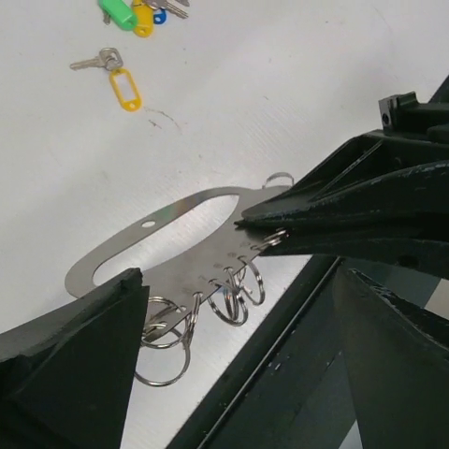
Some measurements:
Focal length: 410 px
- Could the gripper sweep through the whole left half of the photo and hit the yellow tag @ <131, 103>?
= yes
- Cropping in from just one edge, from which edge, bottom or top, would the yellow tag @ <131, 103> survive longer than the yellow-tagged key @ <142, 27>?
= top
